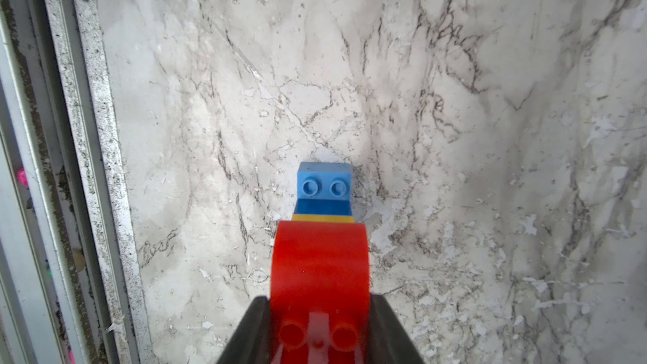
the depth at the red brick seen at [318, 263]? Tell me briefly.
8.3 cm from the camera.
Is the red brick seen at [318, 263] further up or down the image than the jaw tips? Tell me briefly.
In the image, the red brick seen at [318, 263] appears further up.
